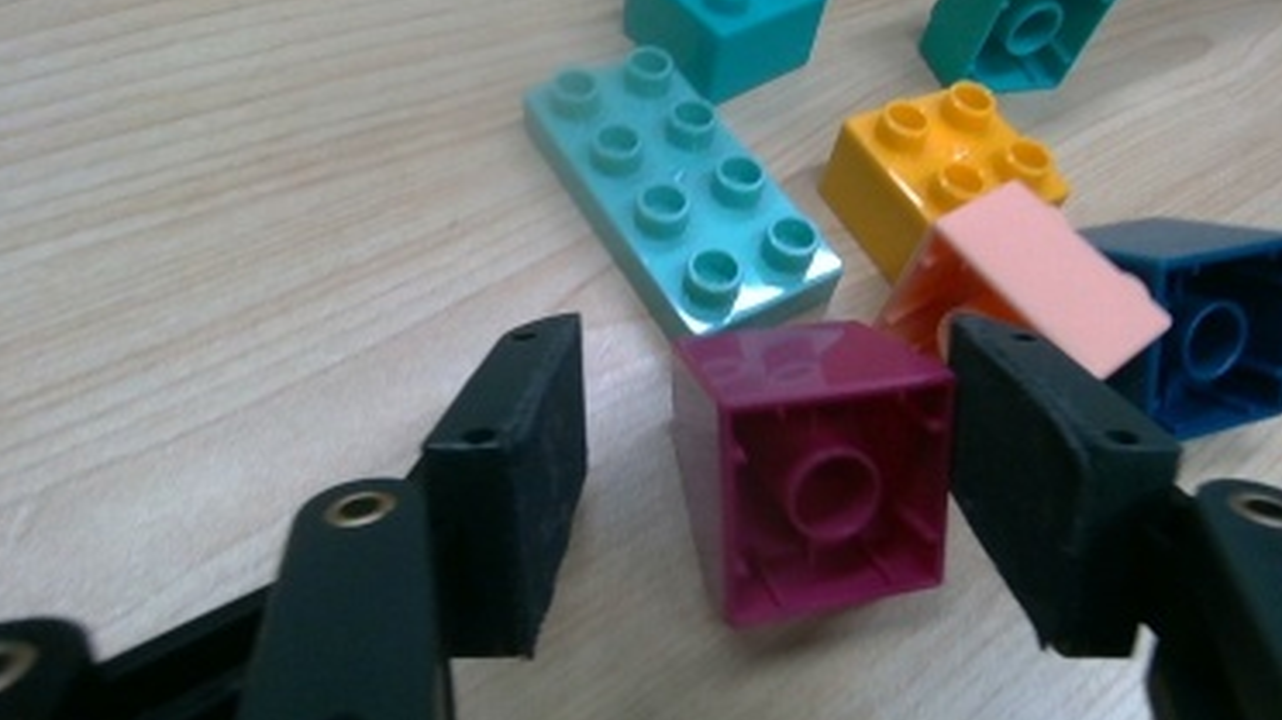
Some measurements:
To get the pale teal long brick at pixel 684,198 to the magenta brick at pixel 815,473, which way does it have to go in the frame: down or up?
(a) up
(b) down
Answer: b
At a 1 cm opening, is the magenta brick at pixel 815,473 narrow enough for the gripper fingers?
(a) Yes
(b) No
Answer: b
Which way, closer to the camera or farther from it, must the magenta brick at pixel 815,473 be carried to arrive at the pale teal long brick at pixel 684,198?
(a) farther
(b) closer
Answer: a
